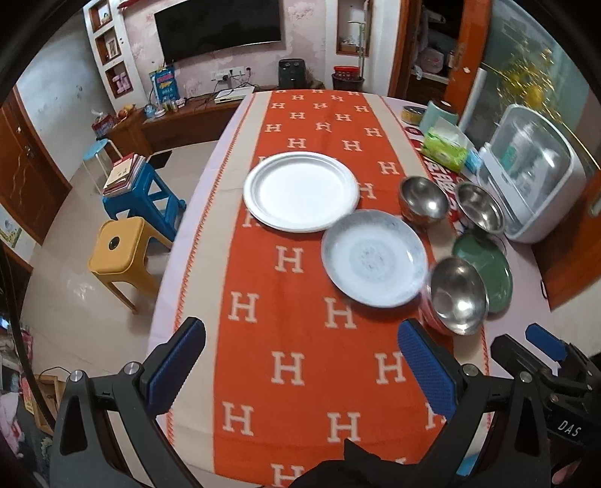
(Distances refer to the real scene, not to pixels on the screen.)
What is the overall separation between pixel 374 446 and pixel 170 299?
39.7 centimetres

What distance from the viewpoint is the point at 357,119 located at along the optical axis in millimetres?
623

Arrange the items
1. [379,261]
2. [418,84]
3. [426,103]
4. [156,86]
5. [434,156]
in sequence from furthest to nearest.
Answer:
[156,86] > [426,103] > [418,84] > [434,156] > [379,261]

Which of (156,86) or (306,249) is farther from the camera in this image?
(156,86)

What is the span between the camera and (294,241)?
1.313 ft

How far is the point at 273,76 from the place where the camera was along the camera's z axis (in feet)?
5.250

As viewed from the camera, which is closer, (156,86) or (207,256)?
(207,256)

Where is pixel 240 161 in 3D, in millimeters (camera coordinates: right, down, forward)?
(-144, -227, 518)

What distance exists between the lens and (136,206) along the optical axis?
976 millimetres

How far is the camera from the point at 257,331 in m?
0.323

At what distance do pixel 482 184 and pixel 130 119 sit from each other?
2.516 m

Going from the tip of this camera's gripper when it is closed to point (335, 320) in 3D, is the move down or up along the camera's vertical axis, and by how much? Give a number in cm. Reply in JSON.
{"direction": "down", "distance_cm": 6.2}

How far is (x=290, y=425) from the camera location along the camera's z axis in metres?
0.253

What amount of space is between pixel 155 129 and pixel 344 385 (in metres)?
2.383

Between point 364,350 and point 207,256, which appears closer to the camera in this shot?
point 364,350

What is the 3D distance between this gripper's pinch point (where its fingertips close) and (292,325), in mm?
209

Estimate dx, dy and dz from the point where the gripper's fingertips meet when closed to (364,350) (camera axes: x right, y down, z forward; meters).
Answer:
(0.094, 0.104, 0.174)

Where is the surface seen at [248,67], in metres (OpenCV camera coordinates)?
(-0.453, -1.658, 1.511)

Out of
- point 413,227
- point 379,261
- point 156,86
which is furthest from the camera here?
point 156,86

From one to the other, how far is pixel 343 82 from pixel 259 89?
29.02 inches

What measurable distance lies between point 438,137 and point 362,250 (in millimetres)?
432

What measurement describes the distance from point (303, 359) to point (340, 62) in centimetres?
207.4

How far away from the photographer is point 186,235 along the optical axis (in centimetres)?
41.3

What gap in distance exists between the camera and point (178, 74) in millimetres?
1462

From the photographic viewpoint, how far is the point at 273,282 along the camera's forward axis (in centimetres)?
36.2

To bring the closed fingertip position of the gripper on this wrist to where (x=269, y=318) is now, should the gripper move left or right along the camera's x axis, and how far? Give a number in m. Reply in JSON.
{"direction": "left", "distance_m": 0.045}

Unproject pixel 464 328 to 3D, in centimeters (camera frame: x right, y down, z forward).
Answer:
(24.4, 10.9, 26.7)
